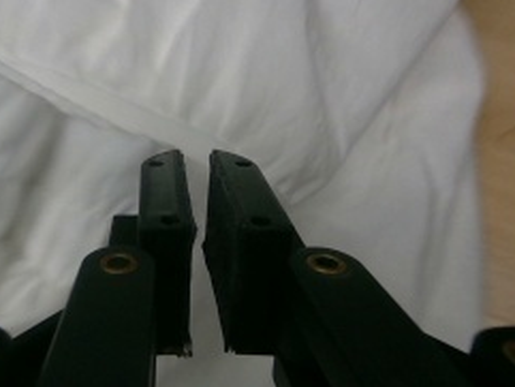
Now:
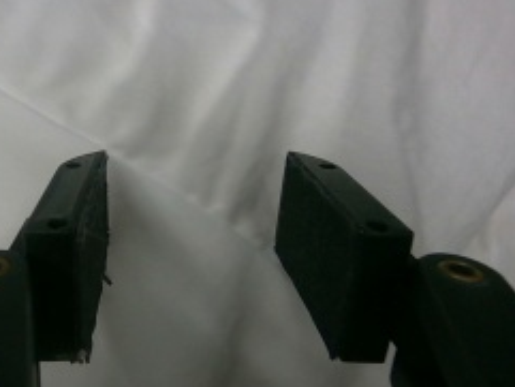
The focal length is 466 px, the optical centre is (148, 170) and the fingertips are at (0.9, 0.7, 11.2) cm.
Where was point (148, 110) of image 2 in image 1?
[128, 62]
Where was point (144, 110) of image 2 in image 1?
[126, 62]
